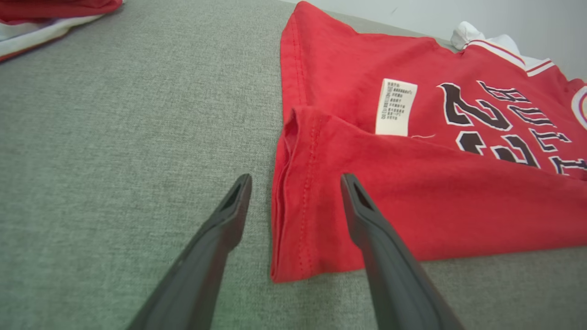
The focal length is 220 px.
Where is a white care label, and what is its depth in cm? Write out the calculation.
Pixel: (395, 108)
Endpoints: (390, 134), (400, 81)
Apparent span = sqrt((400 - 390)^2 + (134 - 81)^2) = 54 px
Actual span ≈ 3.1 cm
Distance = focal length * actual span / apparent span = 220 * 3.1 / 54 = 12.6 cm
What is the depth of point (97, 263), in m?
0.087
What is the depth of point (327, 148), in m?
0.118
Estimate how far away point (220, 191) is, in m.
0.110
